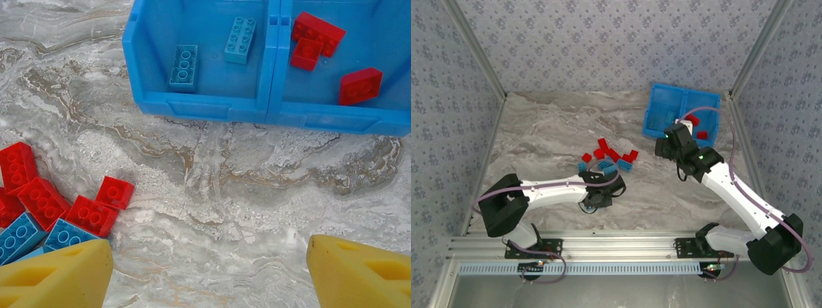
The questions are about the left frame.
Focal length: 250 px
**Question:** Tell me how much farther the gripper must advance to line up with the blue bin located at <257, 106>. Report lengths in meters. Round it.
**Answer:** 0.19 m

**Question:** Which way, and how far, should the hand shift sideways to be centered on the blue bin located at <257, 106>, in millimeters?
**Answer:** right 54 mm

